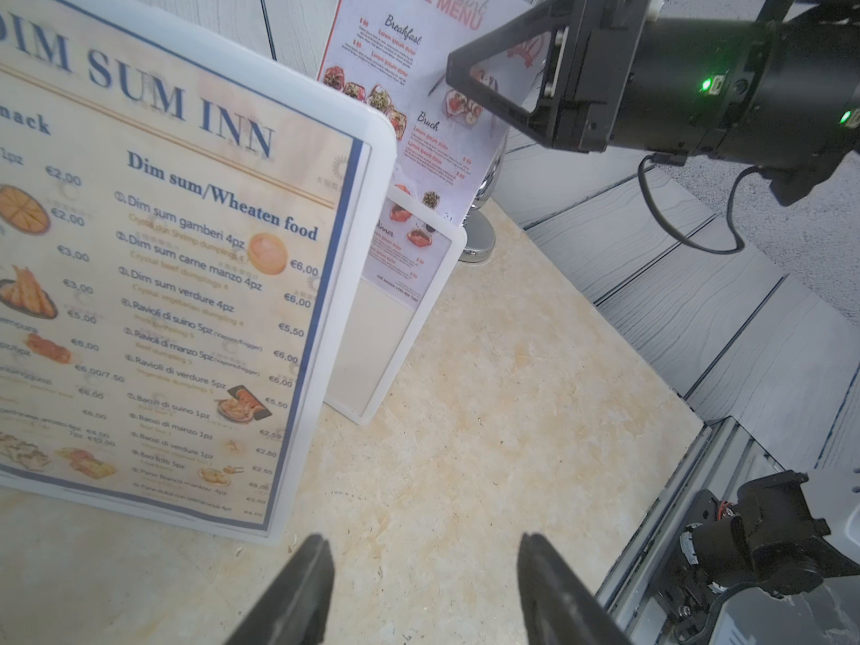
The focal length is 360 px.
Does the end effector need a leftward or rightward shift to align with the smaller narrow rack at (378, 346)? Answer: left
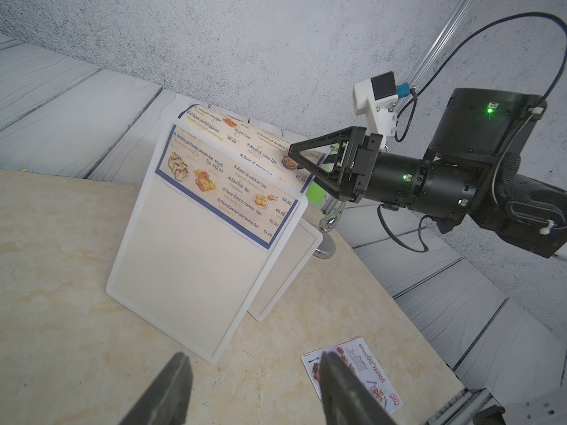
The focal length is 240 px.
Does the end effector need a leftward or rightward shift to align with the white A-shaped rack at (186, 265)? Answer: left
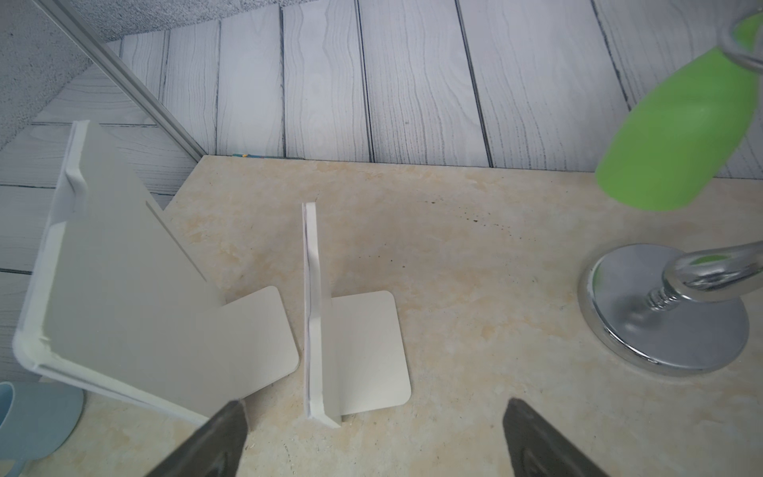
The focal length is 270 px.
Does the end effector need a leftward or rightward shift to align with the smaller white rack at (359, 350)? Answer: left
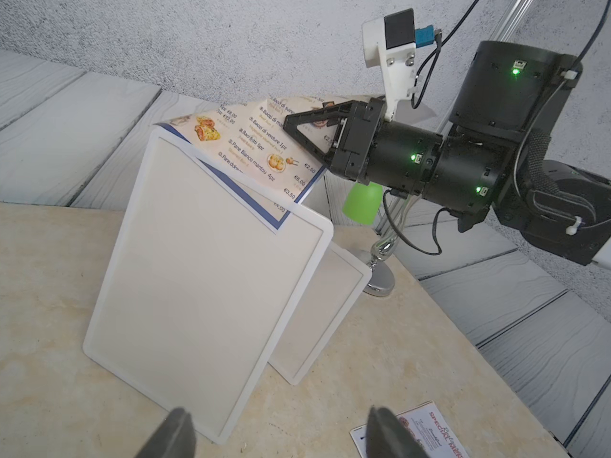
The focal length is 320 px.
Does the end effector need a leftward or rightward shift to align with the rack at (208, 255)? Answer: left
